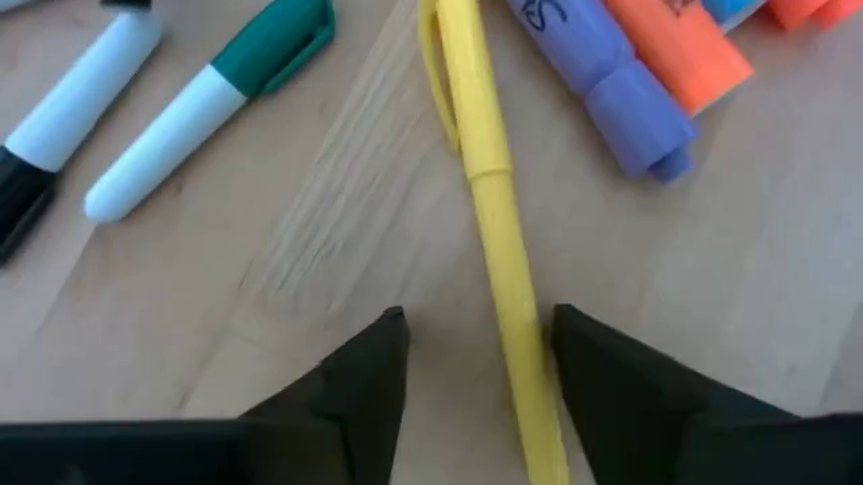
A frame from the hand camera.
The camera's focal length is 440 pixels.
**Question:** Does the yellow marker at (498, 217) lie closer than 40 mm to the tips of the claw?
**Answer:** yes

